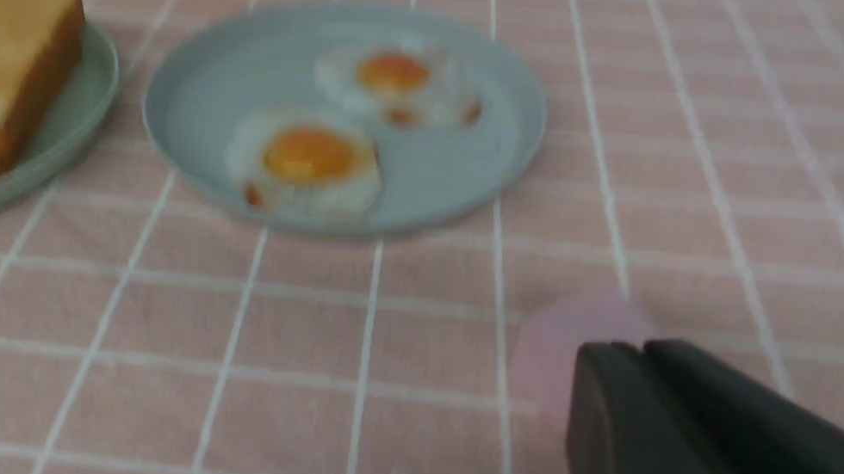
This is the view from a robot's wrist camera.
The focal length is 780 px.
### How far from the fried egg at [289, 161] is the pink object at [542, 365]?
Around 14.6 centimeters

